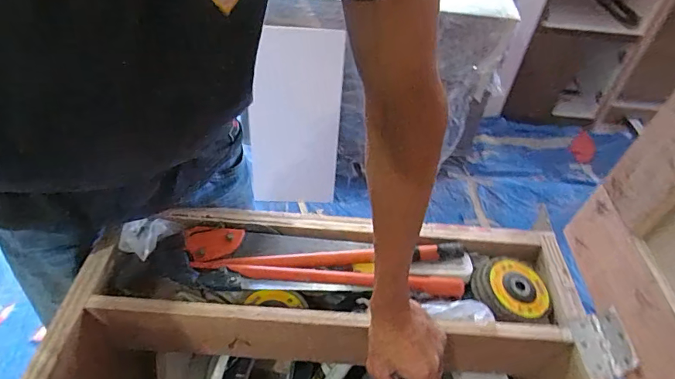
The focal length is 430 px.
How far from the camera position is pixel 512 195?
1.704 m

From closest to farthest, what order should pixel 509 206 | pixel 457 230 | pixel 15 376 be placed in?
pixel 457 230 < pixel 15 376 < pixel 509 206

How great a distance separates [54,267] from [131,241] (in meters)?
0.092

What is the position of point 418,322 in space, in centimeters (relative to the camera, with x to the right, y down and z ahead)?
(9.6, 15.9, 51.2)

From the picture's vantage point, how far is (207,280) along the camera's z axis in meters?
0.552

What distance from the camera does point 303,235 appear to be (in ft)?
2.077

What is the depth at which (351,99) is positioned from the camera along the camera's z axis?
4.714 ft

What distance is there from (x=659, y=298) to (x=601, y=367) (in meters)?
0.114

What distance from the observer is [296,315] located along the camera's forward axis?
53.3cm

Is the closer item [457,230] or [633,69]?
[457,230]

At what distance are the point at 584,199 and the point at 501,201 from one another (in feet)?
1.198

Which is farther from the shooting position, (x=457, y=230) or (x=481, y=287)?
(x=457, y=230)

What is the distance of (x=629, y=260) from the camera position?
0.519 meters

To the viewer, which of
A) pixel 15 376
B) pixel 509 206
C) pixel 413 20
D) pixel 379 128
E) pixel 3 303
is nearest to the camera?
pixel 413 20

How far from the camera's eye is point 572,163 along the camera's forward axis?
1.860 meters

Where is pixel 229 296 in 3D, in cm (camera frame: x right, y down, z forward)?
(-14.2, 14.1, 56.7)

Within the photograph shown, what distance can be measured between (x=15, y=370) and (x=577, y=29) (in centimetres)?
253.2

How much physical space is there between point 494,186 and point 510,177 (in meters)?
0.123

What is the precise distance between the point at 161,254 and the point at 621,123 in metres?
2.461

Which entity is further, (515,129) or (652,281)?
(515,129)

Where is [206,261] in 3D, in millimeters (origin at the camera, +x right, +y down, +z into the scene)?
(-181, 99, 595)

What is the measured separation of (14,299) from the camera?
4.219ft

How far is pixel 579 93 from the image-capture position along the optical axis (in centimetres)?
201.6
